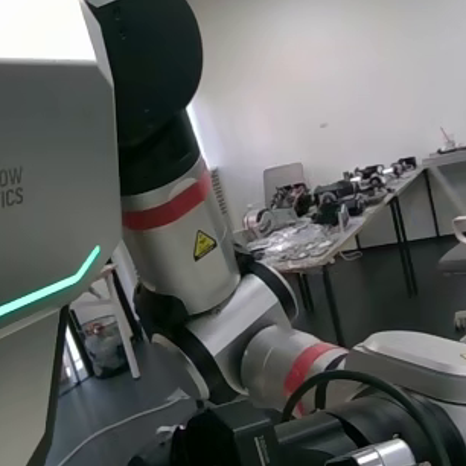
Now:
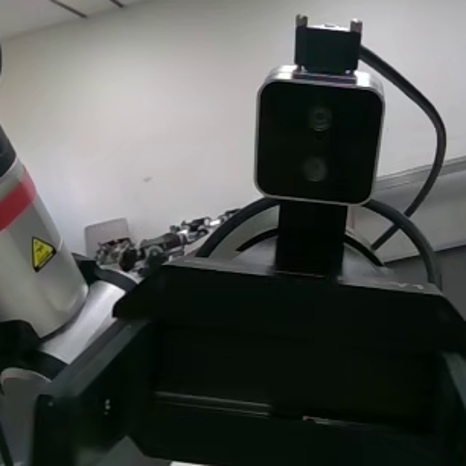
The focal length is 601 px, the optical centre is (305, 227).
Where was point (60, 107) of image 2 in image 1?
[244, 55]
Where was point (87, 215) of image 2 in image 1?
[267, 158]
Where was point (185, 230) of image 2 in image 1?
[357, 177]
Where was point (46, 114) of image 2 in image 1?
[232, 62]
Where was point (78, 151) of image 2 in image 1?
[260, 97]
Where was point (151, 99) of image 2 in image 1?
[330, 46]
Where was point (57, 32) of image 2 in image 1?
out of view
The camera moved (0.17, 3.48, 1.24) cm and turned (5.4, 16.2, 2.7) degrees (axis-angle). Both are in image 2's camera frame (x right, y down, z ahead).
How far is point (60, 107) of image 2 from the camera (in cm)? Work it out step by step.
In image 1: (244, 55)
Lens distortion: small
With the camera's turn undone = (244, 55) rotated by (-5.4, -16.2, -2.7) degrees = (58, 112)
Disparity in y = 112 - 107 = 5 px, too small to triangulate
Estimated depth ≈ 481.0 cm
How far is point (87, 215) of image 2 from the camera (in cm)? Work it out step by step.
In image 1: (267, 158)
Lens distortion: small
With the camera's turn undone = (267, 158) rotated by (-5.4, -16.2, -2.7) degrees = (87, 219)
Disparity in y = 219 - 215 = 4 px, too small to triangulate
Estimated depth ≈ 485.2 cm
